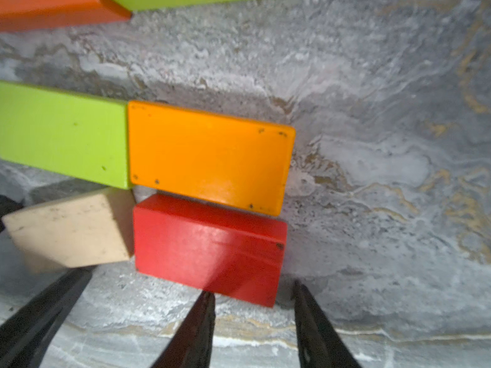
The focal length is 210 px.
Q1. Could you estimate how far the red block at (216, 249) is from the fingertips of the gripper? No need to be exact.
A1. 3 centimeters

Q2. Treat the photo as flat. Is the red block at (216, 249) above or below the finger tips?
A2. above

